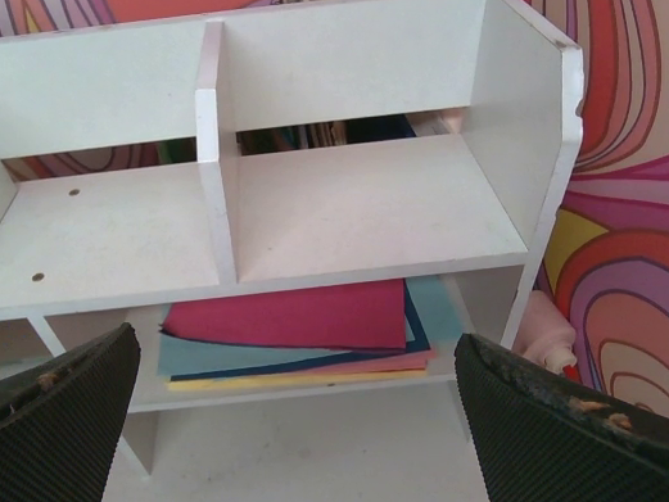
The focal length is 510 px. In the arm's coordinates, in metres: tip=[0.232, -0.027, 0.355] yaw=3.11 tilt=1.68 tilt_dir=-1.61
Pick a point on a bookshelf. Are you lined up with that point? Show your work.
Bookshelf: pixel (62, 259)
Where the gripper would land if lowered straight down: (319, 494)
Gap right in the picture ≈ -0.172 m
Gap up in the picture ≈ 0.161 m
Picture right, in the arm's axes = (cos(yaw), sin(yaw)) = (cos(3.11), sin(3.11)) = (-1.000, 0.032)
Picture up, in the arm's axes = (-sin(yaw), cos(yaw)) = (-0.032, -1.000)
Move = gap right · picture right + gap up · picture up = -0.172 · (-1.000, 0.032) + 0.161 · (-0.032, -1.000) = (0.167, -0.167) m
Goal = tip + move = (0.232, -0.027) + (0.167, -0.167) = (0.399, -0.194) m
Length of the move = √(0.167² + (-0.167)²) = 0.236 m
Lined up (within 0.02 m)? 0.236 ≥ 0.02, so no
